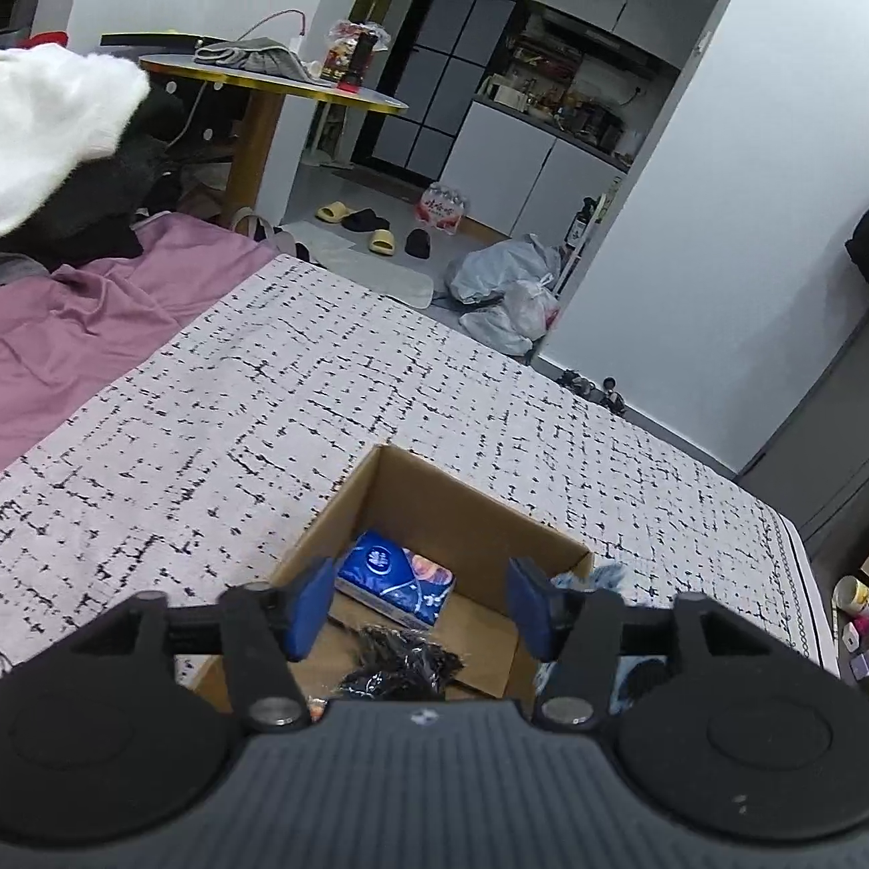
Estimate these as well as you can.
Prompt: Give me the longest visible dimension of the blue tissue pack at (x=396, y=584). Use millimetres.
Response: Somewhere around 73 millimetres.

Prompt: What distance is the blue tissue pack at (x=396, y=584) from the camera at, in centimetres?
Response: The blue tissue pack at (x=396, y=584) sits about 31.3 centimetres away.

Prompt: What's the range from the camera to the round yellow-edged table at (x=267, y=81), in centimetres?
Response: That's 57.0 centimetres.

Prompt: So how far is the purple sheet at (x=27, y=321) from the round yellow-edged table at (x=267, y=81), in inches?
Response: About 19.2 inches, straight-line.

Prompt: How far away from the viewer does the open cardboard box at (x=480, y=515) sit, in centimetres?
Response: 30.9 centimetres from the camera.

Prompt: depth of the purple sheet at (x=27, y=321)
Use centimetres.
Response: It's 39.4 centimetres away.

